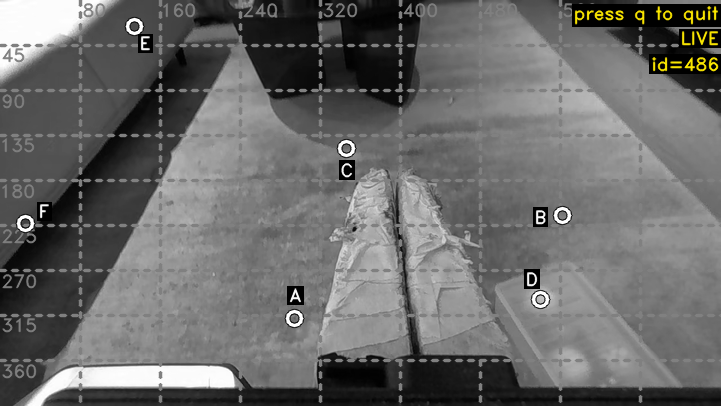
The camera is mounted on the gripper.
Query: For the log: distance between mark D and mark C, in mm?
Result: 728 millimetres
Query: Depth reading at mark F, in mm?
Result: 829 millimetres
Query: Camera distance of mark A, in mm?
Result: 786 millimetres
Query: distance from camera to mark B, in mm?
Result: 924 millimetres
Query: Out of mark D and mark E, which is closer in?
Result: mark D
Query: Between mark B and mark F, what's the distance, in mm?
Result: 1294 millimetres
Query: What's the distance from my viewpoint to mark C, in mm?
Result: 1189 millimetres
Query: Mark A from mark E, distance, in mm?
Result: 1172 millimetres
